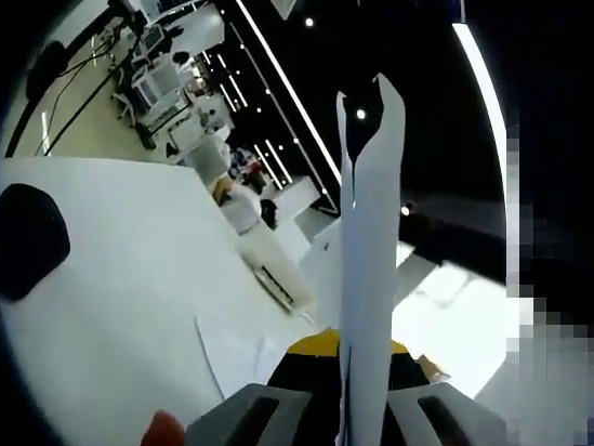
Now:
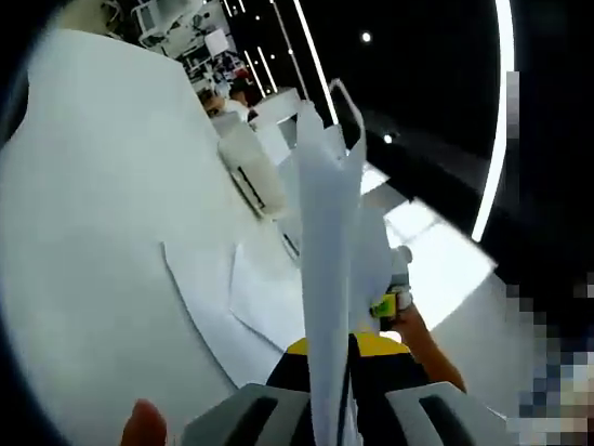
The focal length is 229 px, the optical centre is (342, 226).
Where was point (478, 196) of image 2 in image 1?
[503, 242]
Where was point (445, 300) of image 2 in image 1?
[492, 353]
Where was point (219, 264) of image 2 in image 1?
[247, 359]
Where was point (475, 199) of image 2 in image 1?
[502, 247]
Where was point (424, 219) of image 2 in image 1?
[457, 280]
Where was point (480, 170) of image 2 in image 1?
[498, 215]
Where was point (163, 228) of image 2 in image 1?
[195, 332]
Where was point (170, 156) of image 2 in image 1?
[195, 268]
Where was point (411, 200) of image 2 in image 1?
[441, 265]
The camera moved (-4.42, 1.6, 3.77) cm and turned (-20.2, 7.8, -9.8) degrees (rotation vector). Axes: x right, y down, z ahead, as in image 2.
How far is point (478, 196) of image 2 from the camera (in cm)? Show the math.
In image 1: (503, 242)
Lens distortion: too large to triangulate
Depth by eye ≈ 267.1 cm
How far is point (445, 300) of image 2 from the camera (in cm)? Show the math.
In image 1: (492, 353)
Lens distortion: too large to triangulate
Depth by eye ≈ 256.3 cm
